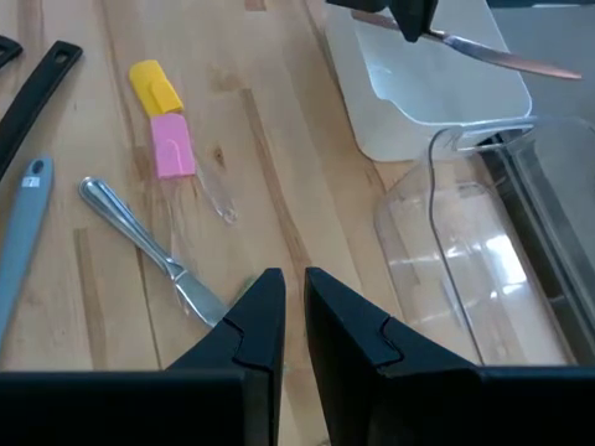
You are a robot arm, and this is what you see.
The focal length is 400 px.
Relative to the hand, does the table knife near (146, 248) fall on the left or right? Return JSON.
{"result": "left"}

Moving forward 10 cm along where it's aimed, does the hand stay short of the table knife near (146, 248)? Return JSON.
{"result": true}

